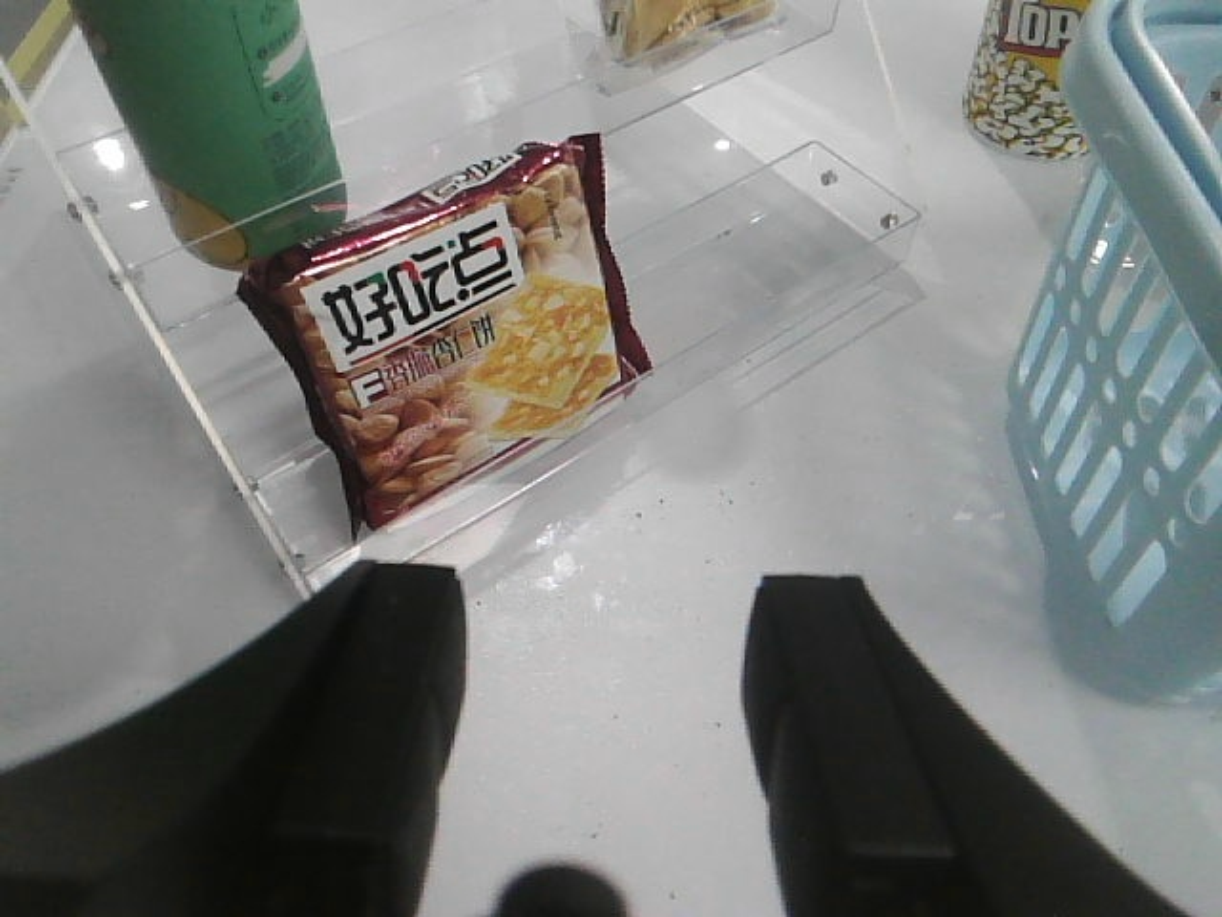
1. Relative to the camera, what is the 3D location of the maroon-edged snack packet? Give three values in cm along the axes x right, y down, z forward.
(-6.0, -3.2, 35.0)
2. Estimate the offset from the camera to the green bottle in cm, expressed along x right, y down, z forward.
(-12.3, -10.4, 29.0)
